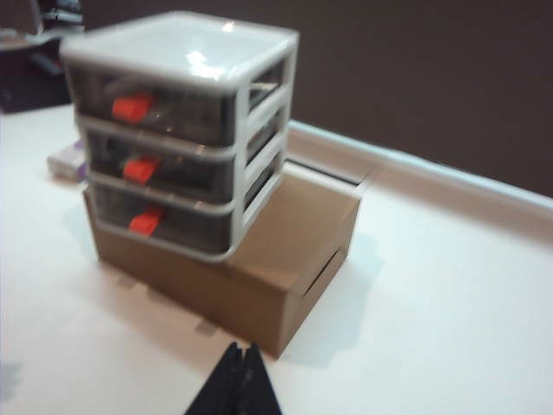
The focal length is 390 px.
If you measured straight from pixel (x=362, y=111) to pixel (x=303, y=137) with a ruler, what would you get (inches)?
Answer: Pixel (x=303, y=137) lies at a distance from pixel (x=362, y=111) of about 5.0 in.
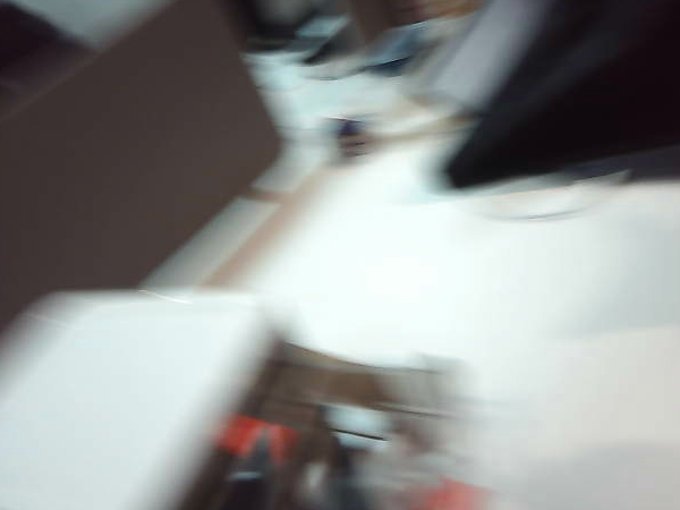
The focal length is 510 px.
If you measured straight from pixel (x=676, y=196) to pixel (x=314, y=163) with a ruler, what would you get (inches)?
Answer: Pixel (x=314, y=163) lies at a distance from pixel (x=676, y=196) of about 20.8 in.
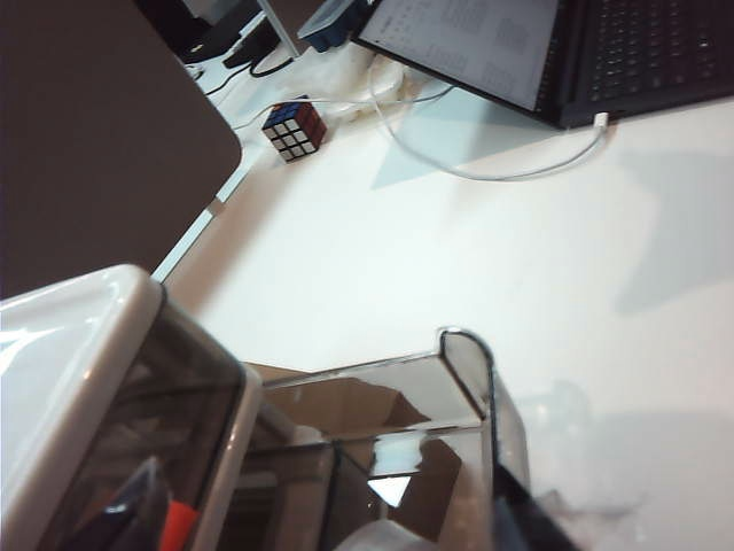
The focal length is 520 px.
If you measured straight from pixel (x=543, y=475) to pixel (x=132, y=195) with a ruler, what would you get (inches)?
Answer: Pixel (x=132, y=195) lies at a distance from pixel (x=543, y=475) of about 21.7 in.
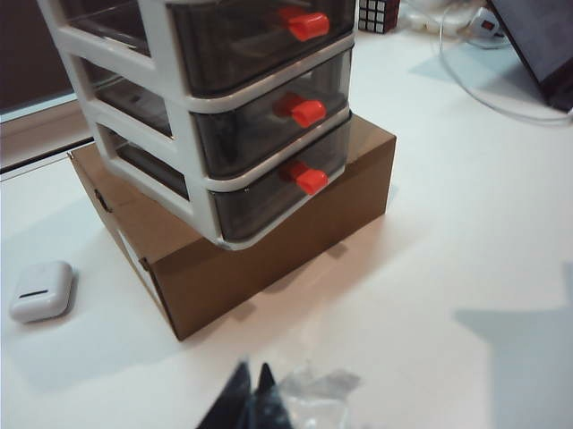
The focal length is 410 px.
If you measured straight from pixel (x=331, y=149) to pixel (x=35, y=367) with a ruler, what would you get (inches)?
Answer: Pixel (x=35, y=367) lies at a distance from pixel (x=331, y=149) of about 11.0 in.
